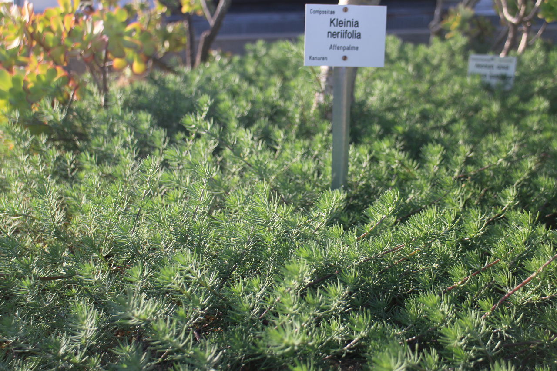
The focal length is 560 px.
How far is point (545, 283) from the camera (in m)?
0.58
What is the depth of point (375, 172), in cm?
77.4
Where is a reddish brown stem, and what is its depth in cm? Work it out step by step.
Position in the image: (471, 275)
Edge pixels: (443, 292), (500, 259)
Size in the image = √((500 - 443)² + (292 - 259)²) = 66 px
Actual size ≈ 7.0 cm
Depth = focal length · actual size / size in the image = 560 · 7.0 / 66 = 59.4 cm
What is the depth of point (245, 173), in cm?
75.2
